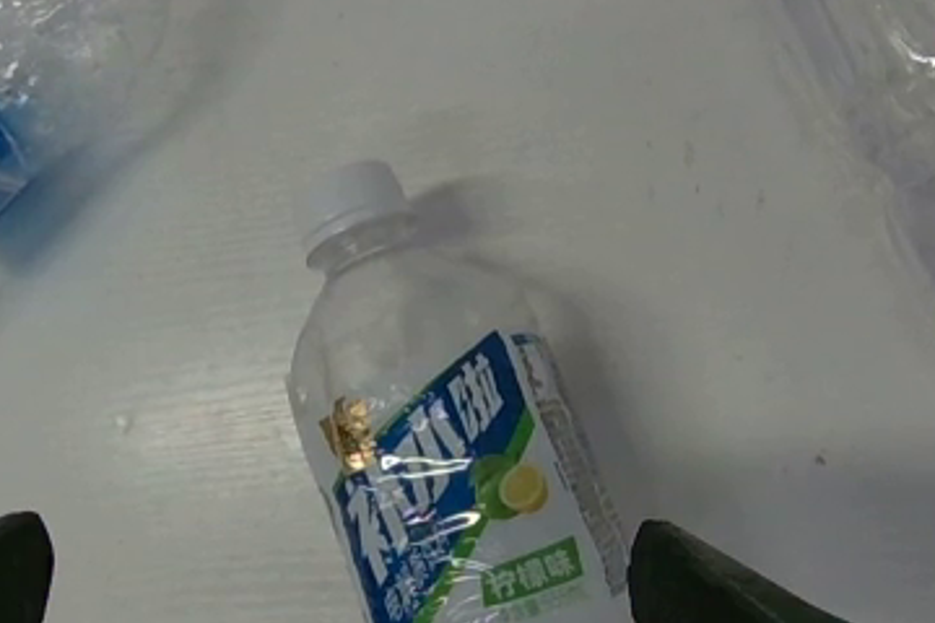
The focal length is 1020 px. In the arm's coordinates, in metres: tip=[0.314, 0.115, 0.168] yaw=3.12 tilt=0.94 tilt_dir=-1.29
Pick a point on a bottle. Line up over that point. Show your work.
Bottle: at (445, 447)
Going straight down, the gripper lands at: (493, 504)
Error right in the picture ≈ -0.011 m
Error up in the picture ≈ 0.013 m
Picture right, in the arm's axes = (cos(yaw), sin(yaw)) = (cos(3.12), sin(3.12)) = (-1.000, 0.022)
Picture up, in the arm's axes = (-sin(yaw), cos(yaw)) = (-0.022, -1.000)
Move = error right × picture right + error up × picture up = -0.011 × (-1.000, 0.022) + 0.013 × (-0.022, -1.000) = (0.011, -0.013) m
New position = tip + move = (0.314, 0.115) + (0.011, -0.013) = (0.325, 0.102) m
Length of the move = √(0.011² + (-0.013)²) = 0.017 m
Lined up to begin with (within 0.02 m)? 0.017 < 0.02, so yes
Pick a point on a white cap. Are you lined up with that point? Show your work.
White cap: at (359, 193)
Going straight down, the gripper lands at: (493, 504)
Error right in the picture ≈ -0.041 m
Error up in the picture ≈ 0.077 m
Picture right, in the arm's axes = (cos(yaw), sin(yaw)) = (cos(3.12), sin(3.12)) = (-1.000, 0.022)
Picture up, in the arm's axes = (-sin(yaw), cos(yaw)) = (-0.022, -1.000)
Move = error right × picture right + error up × picture up = -0.041 × (-1.000, 0.022) + 0.077 × (-0.022, -1.000) = (0.039, -0.078) m
New position = tip + move = (0.314, 0.115) + (0.039, -0.078) = (0.353, 0.037) m
Length of the move = √(0.039² + (-0.078)²) = 0.087 m
Lined up (within 0.02 m)? 0.087 ≥ 0.02, so no
